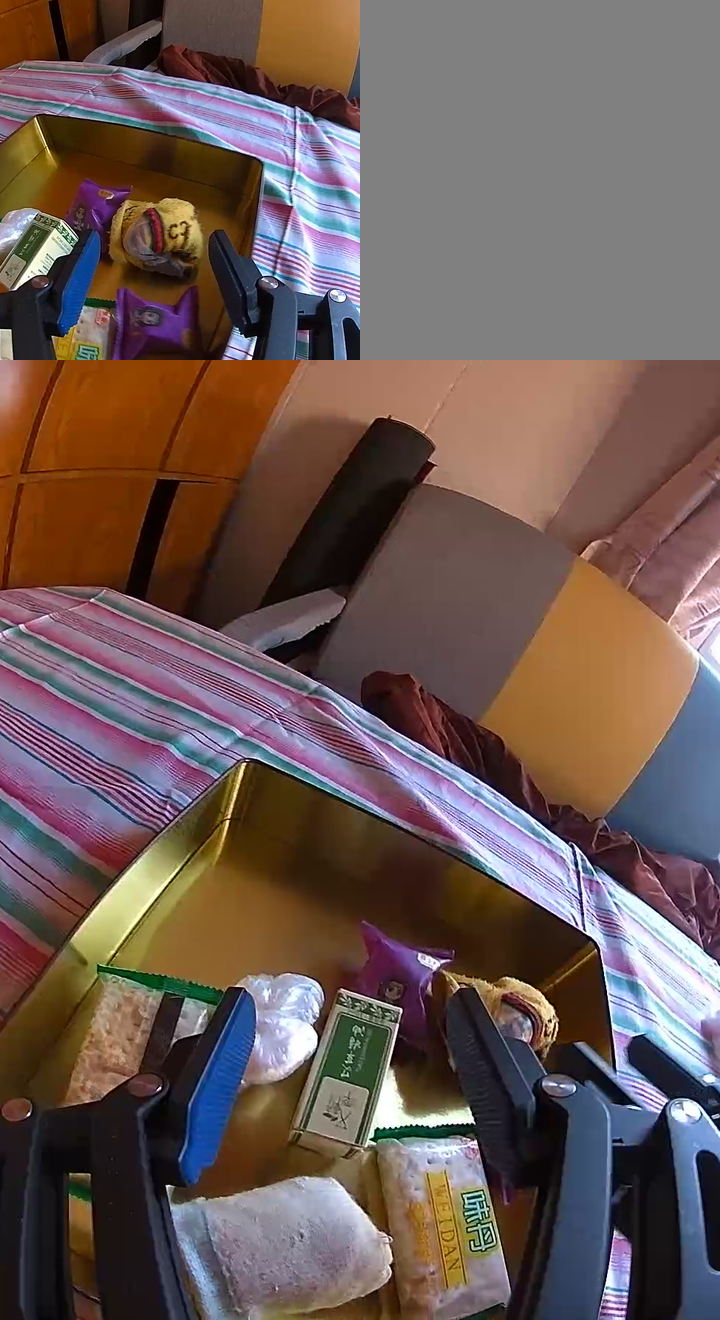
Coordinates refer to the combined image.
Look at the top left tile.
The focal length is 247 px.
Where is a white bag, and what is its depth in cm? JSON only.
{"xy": [7, 230], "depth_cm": 17.5}
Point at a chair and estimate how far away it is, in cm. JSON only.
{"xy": [310, 23], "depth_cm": 58.8}
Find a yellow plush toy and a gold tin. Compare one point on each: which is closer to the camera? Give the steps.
Yellow plush toy: at (166, 238), depth: about 15.7 cm
Gold tin: at (147, 134), depth: about 23.8 cm
Compare the depths: 15.7 < 23.8
Answer: yellow plush toy
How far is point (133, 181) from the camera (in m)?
0.256
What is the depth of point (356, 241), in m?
0.179
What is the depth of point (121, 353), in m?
0.121
